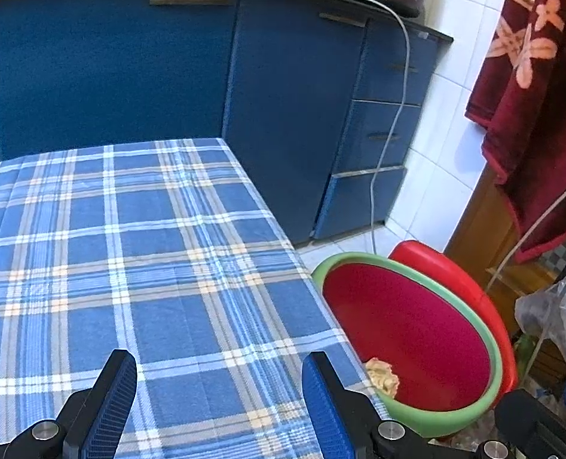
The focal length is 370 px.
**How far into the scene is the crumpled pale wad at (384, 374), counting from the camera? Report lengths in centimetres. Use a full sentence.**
The crumpled pale wad at (384, 374) has a depth from the camera of 51.1 cm.

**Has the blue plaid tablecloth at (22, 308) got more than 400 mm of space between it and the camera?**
No

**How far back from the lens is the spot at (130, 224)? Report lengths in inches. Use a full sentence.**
The spot at (130, 224) appears at a camera distance of 12.6 in.

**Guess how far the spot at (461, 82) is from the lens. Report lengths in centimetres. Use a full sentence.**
From where the picture was taken, the spot at (461, 82) is about 105.0 cm away.

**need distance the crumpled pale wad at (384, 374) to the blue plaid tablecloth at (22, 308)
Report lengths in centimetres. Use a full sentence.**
From the crumpled pale wad at (384, 374) to the blue plaid tablecloth at (22, 308) it is 48.0 cm.

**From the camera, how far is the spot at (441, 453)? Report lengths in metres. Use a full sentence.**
From the viewpoint of this photo, the spot at (441, 453) is 0.072 m away.

